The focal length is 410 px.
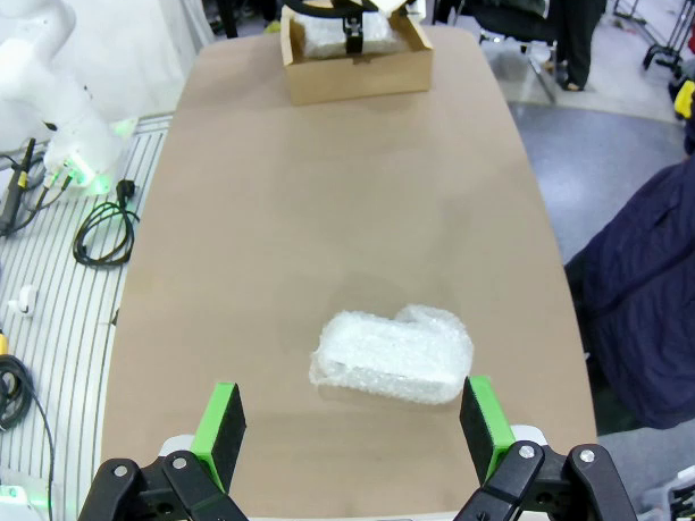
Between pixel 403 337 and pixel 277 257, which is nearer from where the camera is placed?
pixel 403 337

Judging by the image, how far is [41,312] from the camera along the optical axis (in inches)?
25.61

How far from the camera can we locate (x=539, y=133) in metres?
1.858

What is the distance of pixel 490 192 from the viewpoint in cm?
56.4

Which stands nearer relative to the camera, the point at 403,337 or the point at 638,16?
the point at 403,337

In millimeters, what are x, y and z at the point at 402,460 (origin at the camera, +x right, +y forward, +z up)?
(58, 398, -210)

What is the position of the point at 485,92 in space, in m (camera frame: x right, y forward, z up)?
(0.248, 0.677, 0.304)

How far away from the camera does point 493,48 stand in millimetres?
2249

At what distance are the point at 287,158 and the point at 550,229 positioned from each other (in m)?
0.397

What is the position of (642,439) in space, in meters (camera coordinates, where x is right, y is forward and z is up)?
(1.075, 1.129, -0.642)

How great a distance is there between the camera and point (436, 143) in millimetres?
615

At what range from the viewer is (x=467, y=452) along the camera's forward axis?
1.301 ft

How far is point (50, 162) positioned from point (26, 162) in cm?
13.0

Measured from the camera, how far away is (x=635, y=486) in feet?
3.435

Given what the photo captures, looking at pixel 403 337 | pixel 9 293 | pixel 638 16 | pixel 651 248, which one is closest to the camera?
pixel 403 337

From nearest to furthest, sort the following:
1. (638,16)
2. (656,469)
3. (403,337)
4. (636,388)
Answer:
(403,337), (636,388), (656,469), (638,16)

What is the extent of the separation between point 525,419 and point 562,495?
0.372 metres

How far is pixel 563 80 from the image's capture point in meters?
2.057

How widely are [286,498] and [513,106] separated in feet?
6.952

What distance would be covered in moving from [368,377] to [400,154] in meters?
0.358

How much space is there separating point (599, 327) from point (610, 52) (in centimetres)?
283.5

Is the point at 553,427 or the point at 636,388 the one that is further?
the point at 636,388

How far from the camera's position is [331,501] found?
14.93 inches
